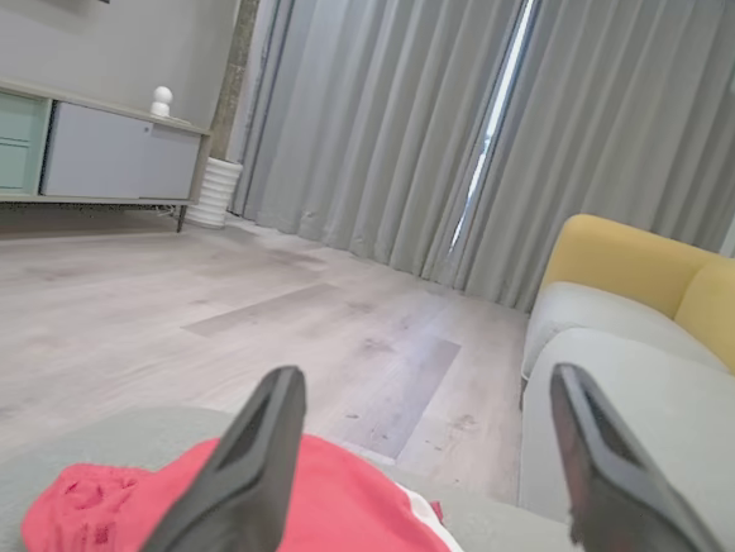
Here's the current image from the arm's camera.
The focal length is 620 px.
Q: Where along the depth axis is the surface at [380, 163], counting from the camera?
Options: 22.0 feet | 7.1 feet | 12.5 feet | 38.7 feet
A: 12.5 feet
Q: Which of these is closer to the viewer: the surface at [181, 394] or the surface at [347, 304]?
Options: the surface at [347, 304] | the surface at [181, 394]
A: the surface at [181, 394]
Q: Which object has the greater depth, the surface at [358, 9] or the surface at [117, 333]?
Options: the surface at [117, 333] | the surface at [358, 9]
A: the surface at [358, 9]
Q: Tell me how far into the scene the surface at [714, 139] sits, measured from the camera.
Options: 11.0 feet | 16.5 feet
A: 11.0 feet
